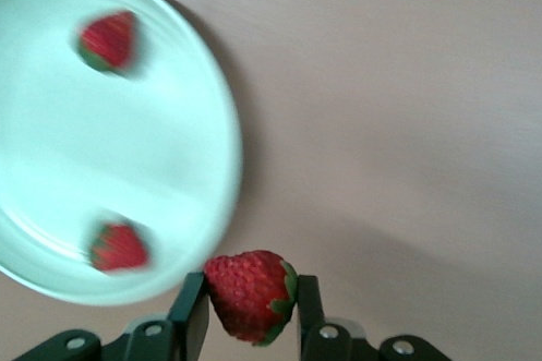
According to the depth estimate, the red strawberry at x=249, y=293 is 137 millimeters from the camera.
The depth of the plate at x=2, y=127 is 267 millimeters.
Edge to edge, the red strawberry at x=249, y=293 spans 29 millimeters.
